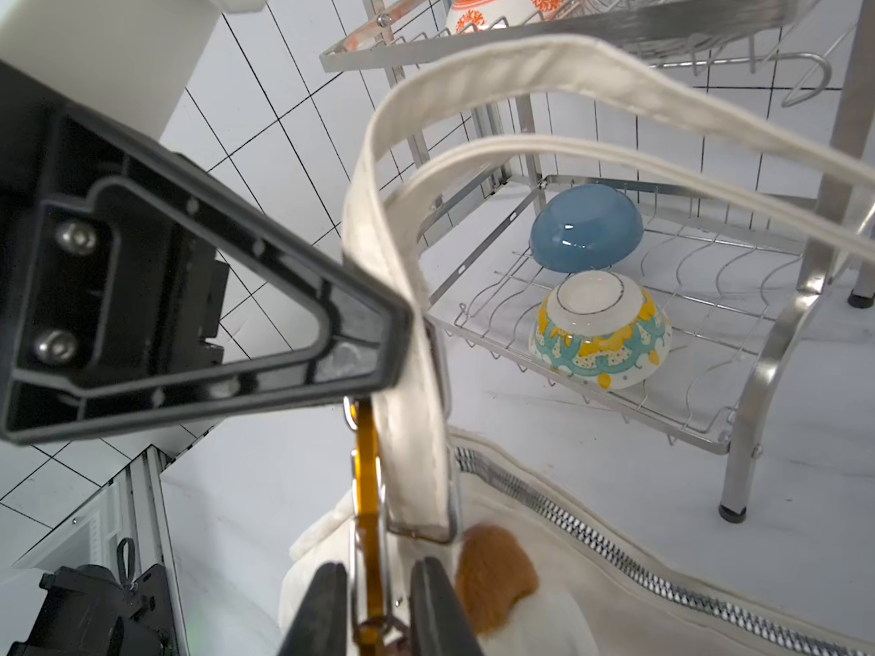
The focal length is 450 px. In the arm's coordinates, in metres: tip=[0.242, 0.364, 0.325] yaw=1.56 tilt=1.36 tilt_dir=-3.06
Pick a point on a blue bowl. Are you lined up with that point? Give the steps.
Blue bowl: at (588, 230)
Spot straight below the gripper: below the picture
Gap right in the picture ≈ 0.147 m
Gap up in the picture ≈ 0.371 m
Picture right, in the arm's axes = (cos(yaw), sin(yaw)) = (cos(1.56), sin(1.56)) = (0.011, 1.000)
Picture up, in the arm's axes = (-sin(yaw), cos(yaw)) = (-1.000, 0.011)
Move = gap right * picture right + gap up * picture up = 0.147 * (0.011, 1.000) + 0.371 * (-1.000, 0.011) = (-0.369, 0.151) m
Target = tip + move = (0.242, 0.364) + (-0.369, 0.151) = (-0.127, 0.515) m
Distance to move = sqrt((-0.369)^2 + 0.151^2) = 0.399 m
Lined up (within 0.02 m)? 0.399 >= 0.02, so no
